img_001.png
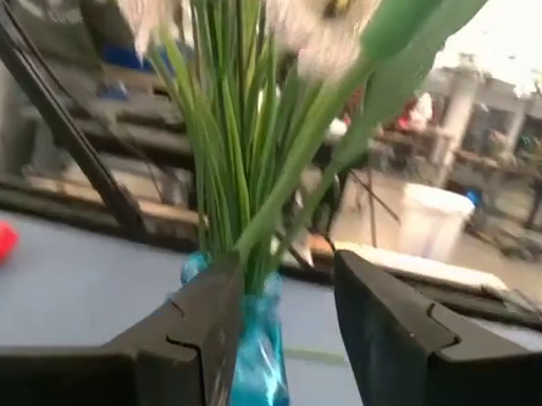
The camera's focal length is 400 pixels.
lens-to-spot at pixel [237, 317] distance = 10 cm
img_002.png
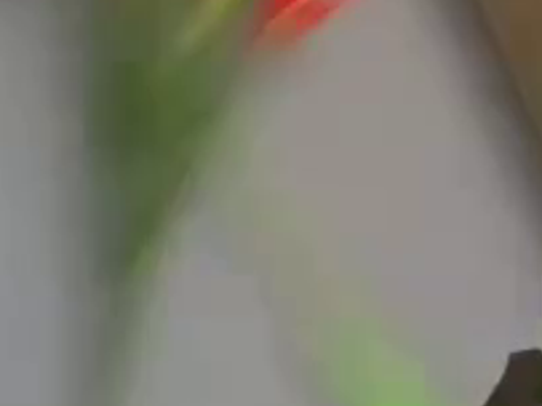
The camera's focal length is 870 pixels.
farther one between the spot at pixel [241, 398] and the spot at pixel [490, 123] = the spot at pixel [490, 123]
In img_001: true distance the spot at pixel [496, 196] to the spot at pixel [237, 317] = 435 cm
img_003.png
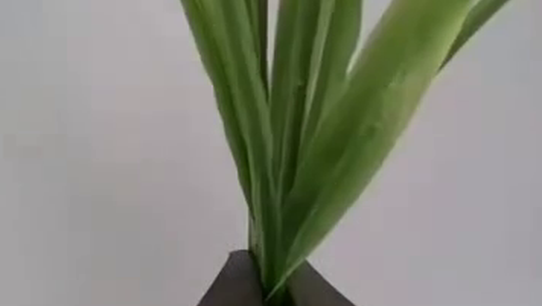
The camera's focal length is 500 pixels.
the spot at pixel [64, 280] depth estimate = 21 cm
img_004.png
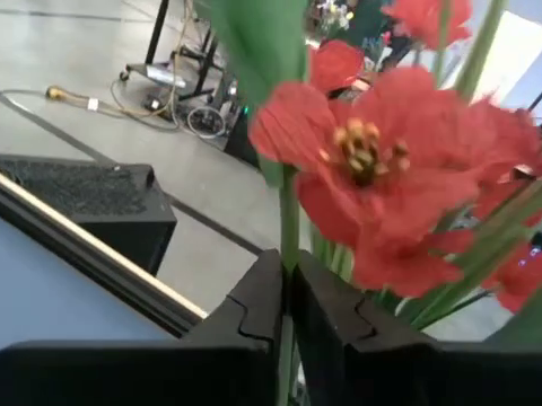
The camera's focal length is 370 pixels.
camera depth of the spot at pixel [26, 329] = 27 cm
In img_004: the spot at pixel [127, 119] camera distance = 252 cm
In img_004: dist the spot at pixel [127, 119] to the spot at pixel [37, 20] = 177 cm
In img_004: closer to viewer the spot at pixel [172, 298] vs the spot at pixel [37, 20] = the spot at pixel [172, 298]
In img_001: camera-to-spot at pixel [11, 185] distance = 50 cm
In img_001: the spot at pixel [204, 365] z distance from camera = 6 cm
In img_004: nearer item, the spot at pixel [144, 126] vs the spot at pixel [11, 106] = the spot at pixel [11, 106]
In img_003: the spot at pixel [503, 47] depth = 27 cm
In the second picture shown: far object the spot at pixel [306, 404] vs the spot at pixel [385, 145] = the spot at pixel [385, 145]
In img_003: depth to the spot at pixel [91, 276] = 21 cm
